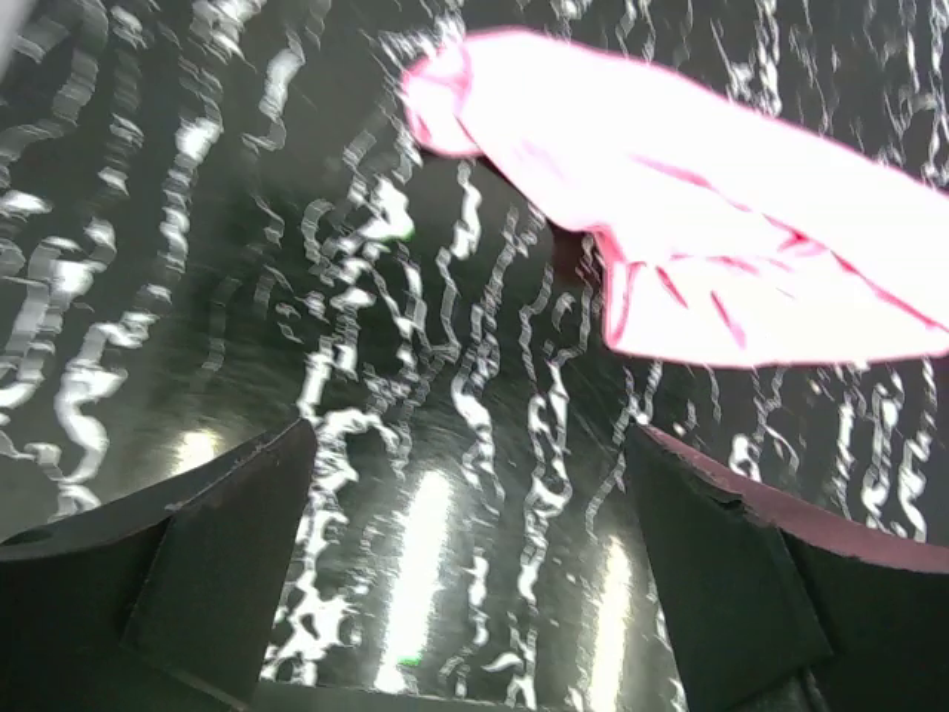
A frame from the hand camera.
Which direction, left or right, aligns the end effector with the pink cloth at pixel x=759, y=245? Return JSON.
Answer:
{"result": "right"}
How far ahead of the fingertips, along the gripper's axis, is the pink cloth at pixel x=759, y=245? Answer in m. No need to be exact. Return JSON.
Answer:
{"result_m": 0.26}
